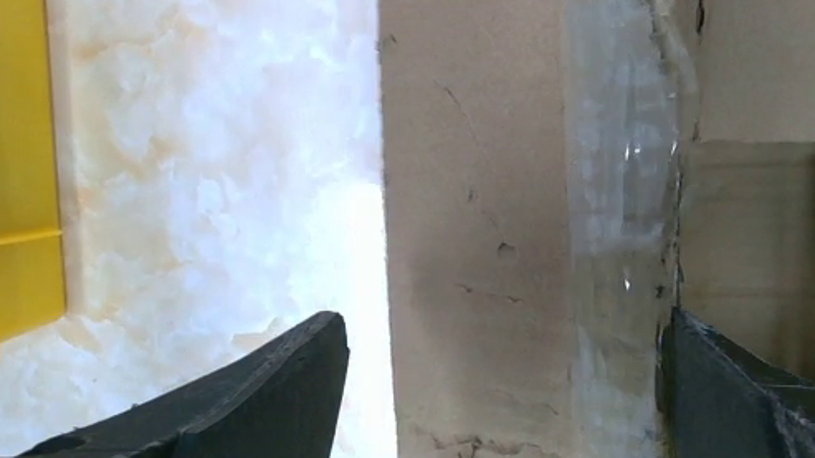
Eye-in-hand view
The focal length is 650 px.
Relative to the end effector, the yellow tray at (12, 283) falls on the left.
The gripper's remaining advance to be level with the yellow tray at (12, 283) is 9.5 centimetres.
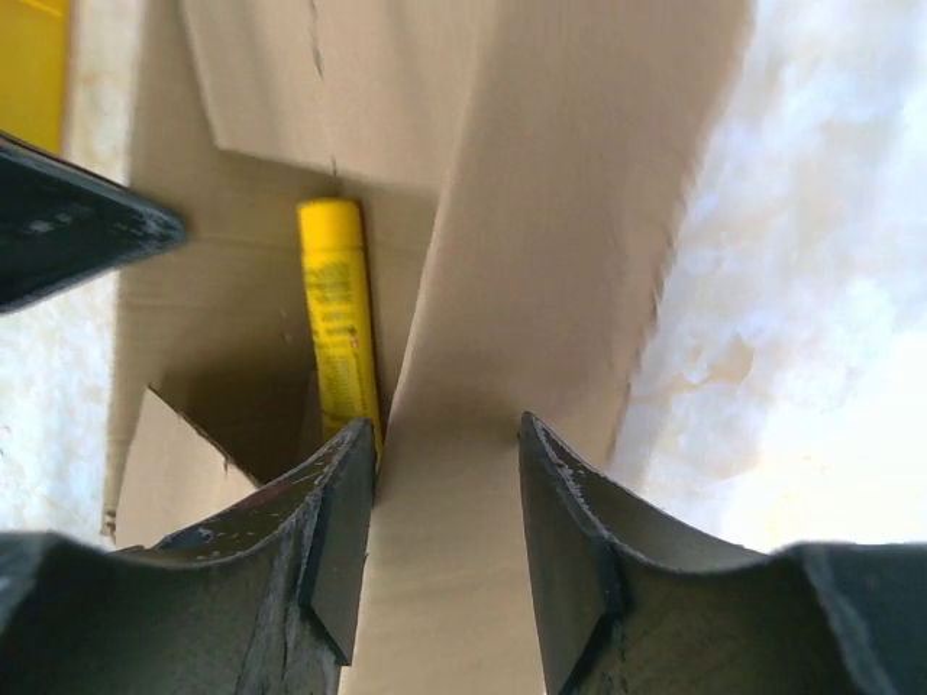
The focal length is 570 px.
Relative to the end effector, the cardboard box at (590, 100) falls on the right.
The gripper's remaining advance to be level with the cardboard box at (590, 100) is 6.1 centimetres.
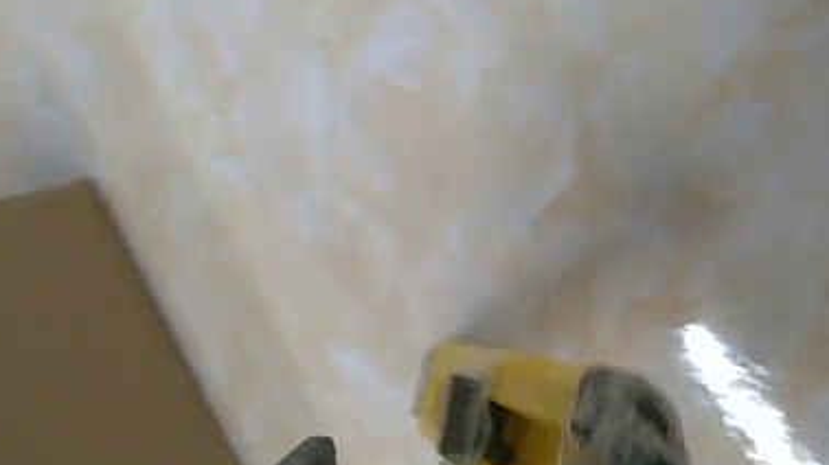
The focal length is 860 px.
Relative to the end effector, the box at (5, 435) falls on the left.
The gripper's remaining advance to be level with the box at (5, 435) is 6.0 centimetres.
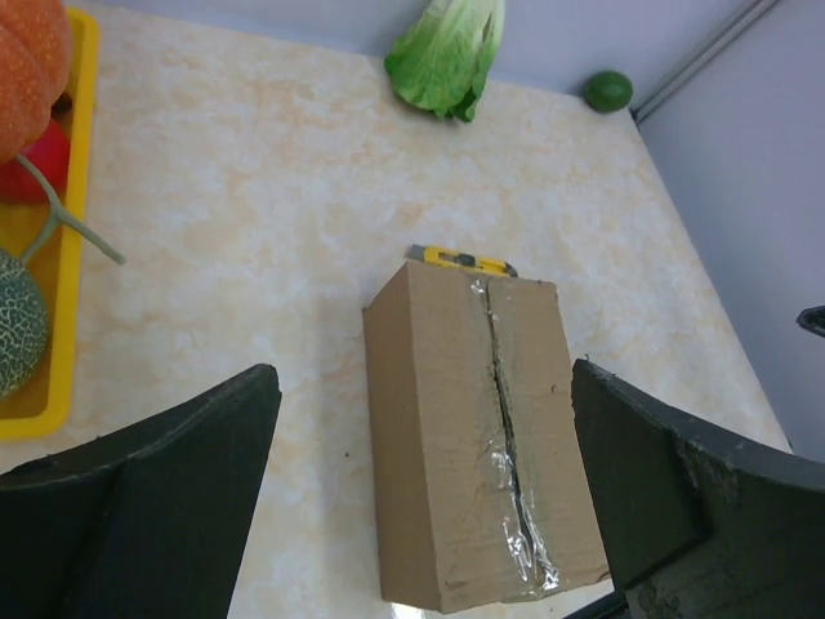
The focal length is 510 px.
Relative to the end effector, the box at (485, 516) falls on the right.
The gripper's remaining advance to be level with the box at (485, 516) is 4.3 centimetres.
